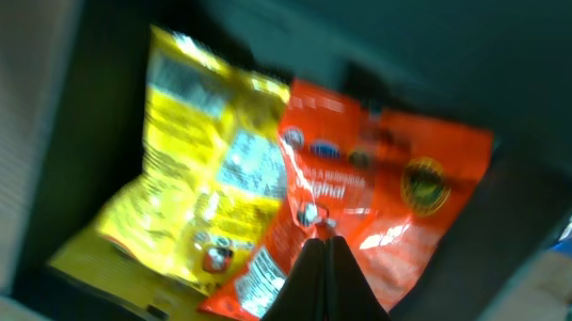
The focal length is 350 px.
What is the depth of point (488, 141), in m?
0.18
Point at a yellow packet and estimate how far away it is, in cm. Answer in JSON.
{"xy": [187, 218], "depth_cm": 18.5}
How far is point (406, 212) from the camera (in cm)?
17.1
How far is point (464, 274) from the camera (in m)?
0.16
